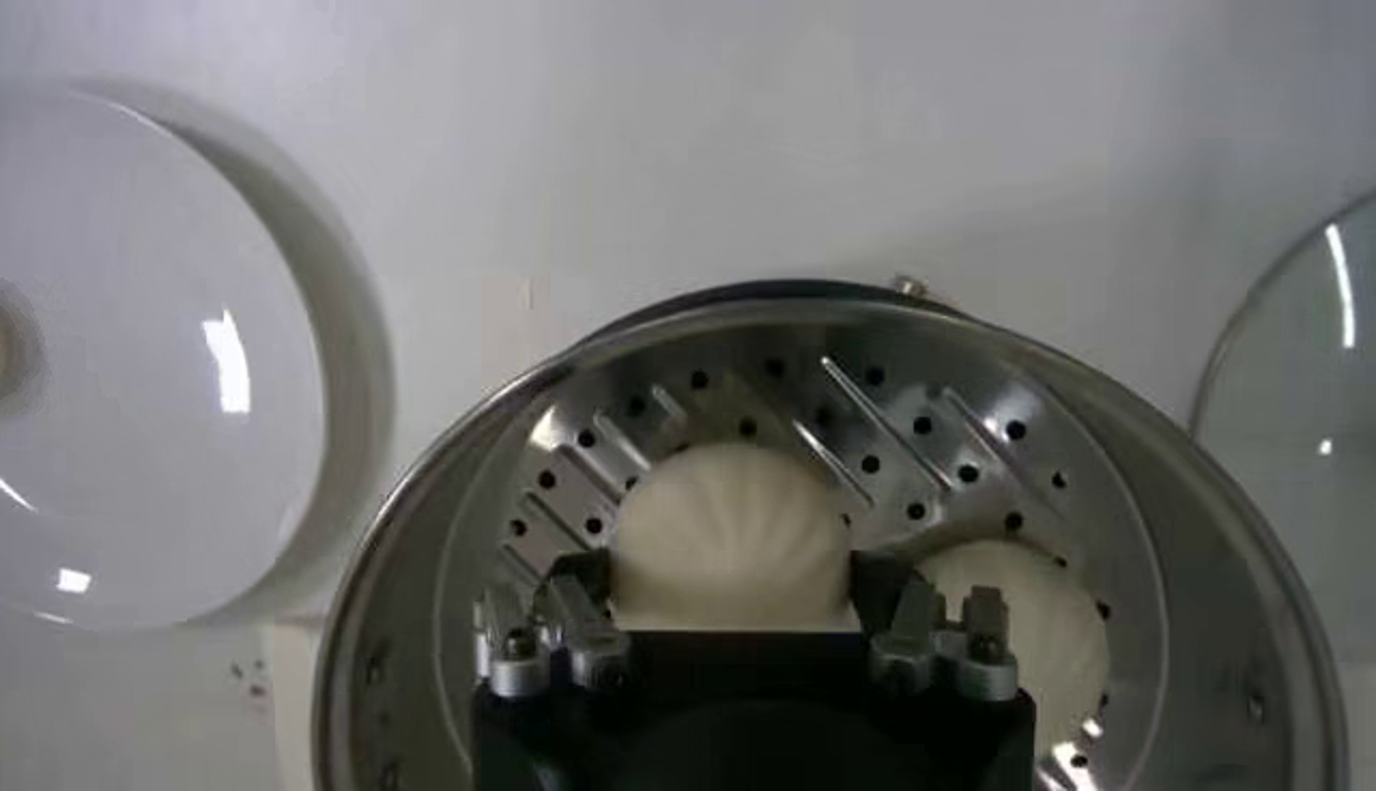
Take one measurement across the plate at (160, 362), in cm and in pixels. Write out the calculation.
Physical size: about 29.9 cm
Edge pixels: (163, 130), (163, 624)
Apparent size = 624 - 130 = 494 px
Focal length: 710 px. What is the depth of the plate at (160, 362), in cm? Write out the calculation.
Depth = focal length * physical size / apparent size = 710 * 29.9 / 494 = 43.0 cm
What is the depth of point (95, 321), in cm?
42.4
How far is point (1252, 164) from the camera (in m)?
0.360
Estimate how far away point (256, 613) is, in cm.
45.9
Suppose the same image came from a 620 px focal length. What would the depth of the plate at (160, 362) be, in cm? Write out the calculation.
Depth = focal length * physical size / apparent size = 620 * 29.9 / 494 = 37.5 cm
